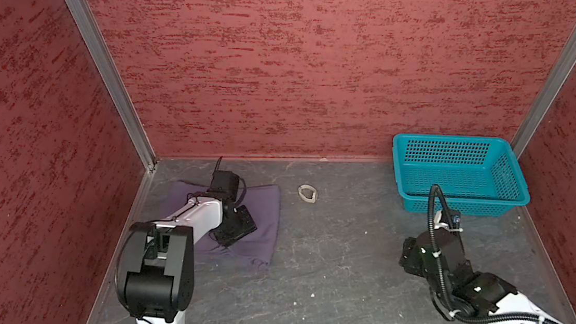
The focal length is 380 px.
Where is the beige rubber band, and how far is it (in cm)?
(312, 200), 111.7 cm
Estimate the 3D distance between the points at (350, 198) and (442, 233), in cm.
50.7
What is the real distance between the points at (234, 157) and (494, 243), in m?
0.83
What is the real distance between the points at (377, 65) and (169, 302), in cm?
77.2
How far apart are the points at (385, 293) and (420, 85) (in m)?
0.58
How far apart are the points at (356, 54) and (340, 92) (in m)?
0.12
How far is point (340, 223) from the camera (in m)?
1.08
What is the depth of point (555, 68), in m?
1.00
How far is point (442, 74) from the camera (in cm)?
101.9
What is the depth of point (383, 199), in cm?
114.3
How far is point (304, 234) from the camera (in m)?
1.06
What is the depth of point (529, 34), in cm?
94.4
